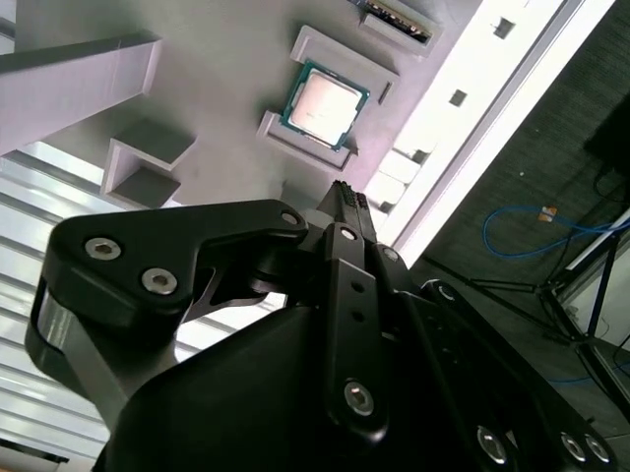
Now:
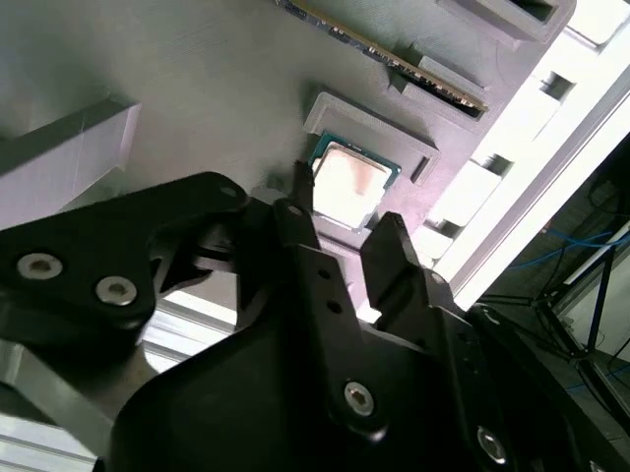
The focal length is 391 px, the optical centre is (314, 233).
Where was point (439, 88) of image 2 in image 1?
[393, 17]
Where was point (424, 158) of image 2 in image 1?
[388, 83]
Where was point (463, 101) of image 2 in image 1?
[413, 28]
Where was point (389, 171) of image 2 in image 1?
[360, 94]
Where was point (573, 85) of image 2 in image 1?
[513, 25]
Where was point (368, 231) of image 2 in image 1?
[346, 149]
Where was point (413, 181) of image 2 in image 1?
[380, 103]
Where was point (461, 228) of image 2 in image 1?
[427, 155]
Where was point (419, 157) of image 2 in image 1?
[384, 83]
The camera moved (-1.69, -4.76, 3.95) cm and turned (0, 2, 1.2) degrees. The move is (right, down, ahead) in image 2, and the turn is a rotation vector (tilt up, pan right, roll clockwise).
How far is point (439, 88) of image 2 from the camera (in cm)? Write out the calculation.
In image 1: (393, 17)
Lens distortion: small
With the camera's turn undone = (393, 17) rotated by (0, -2, -1.2) degrees = (374, 17)
Parallax in y = 17 − 88 = -71 px
Pixels from centre = 17 − 233 = -216 px
Depth = (focal length × move down − pixels from centre × move ahead) / parallax = (391 × (-4.76) − (-216) × 3.95) / (-71) = (-1861.16 − (-853.2)) / (-71) = -1007.96 / (-71) = 14.2 cm
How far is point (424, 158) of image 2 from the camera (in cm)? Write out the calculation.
In image 1: (388, 83)
Lens distortion: small
With the camera's turn undone = (388, 83) rotated by (0, -2, -1.2) degrees = (371, 83)
Parallax in y = 83 − 158 = -75 px
Pixels from centre = 83 − 233 = -150 px
Depth = (focal length × move down − pixels from centre × move ahead) / parallax = (391 × (-4.76) − (-150) × 3.95) / (-75) = (-1861.16 − (-592.5)) / (-75) = -1268.66 / (-75) = 16.9 cm
